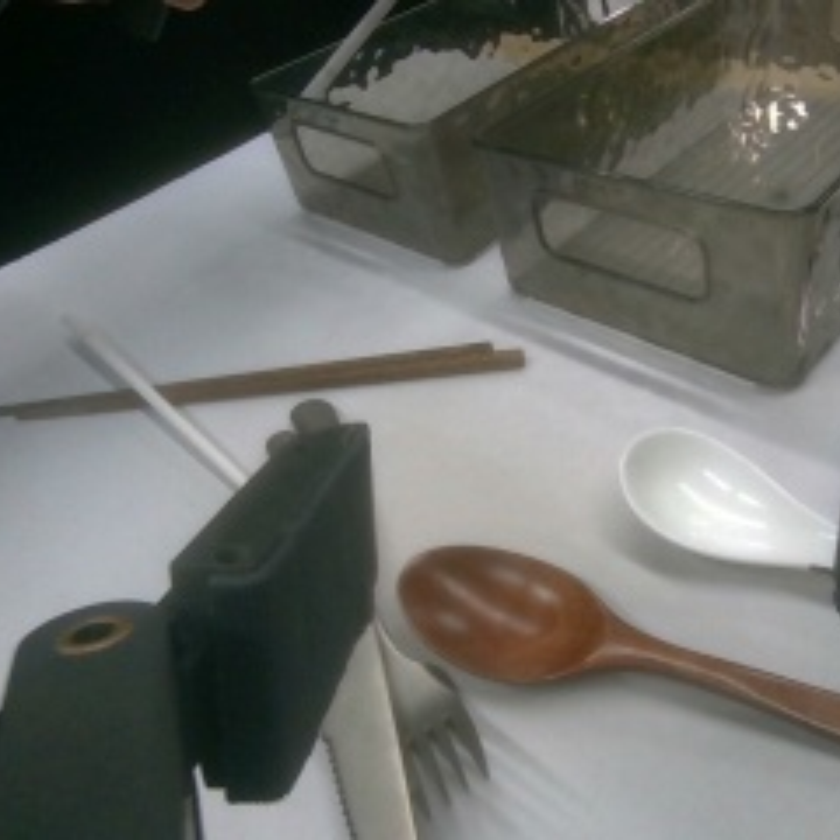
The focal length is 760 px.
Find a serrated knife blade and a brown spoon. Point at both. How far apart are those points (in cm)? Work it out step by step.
Serrated knife blade: pixel (362, 733), depth ≈ 20.2 cm
Brown spoon: pixel (505, 614), depth ≈ 21.9 cm
Offset in the image plane ≈ 4.6 cm
Depth offset = 21.9 - 20.2 = 1.7 cm
Total distance = sqrt(offset in the image plane^2 + depth offset^2) = sqrt(4.6^2 + 1.7^2) = 4.9 cm
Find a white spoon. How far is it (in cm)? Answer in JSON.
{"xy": [705, 498], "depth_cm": 24.4}
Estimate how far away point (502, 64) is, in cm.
55.2
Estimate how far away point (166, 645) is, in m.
0.06
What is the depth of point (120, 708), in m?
0.06
